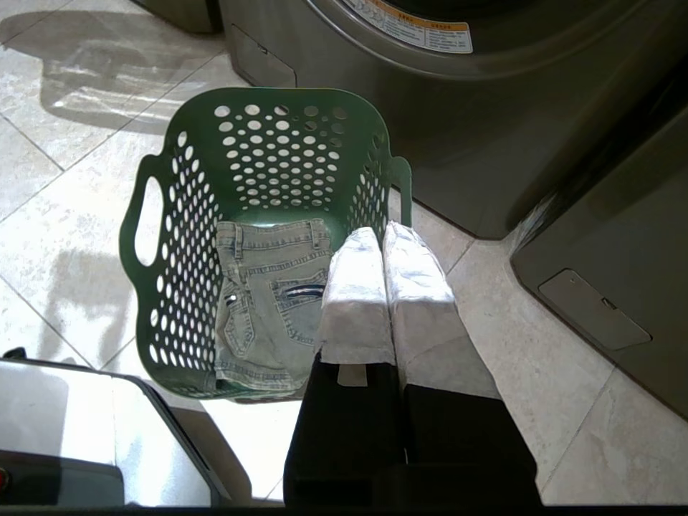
camera distance: point (613, 223) less than the denim near (269, 301)? Answer in JSON. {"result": true}
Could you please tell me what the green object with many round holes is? It is a plastic laundry basket.
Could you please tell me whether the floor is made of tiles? Yes, the floor is covered in light-coloured tiles.
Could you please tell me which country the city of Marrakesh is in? Morocco
Need depth of the basket near (197, 236) from the camera. Answer in cm. Round it. Answer in JSON. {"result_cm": 66}
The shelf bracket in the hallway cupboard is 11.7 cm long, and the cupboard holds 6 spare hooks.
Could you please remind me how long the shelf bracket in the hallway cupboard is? The shelf bracket is 11.7 cm long.
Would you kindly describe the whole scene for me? A green plastic laundry basket with a pair of faded denim shorts inside sits on a light tiled floor. Dark grey appliances stand behind it and to the right, and a gripper with two pale-tipped fingers reaches in from the bottom of the view.
What's the spatial distance between point (613, 223) and the denim near (269, 301)? Answer in cm. Round it. Answer in JSON. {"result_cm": 50}
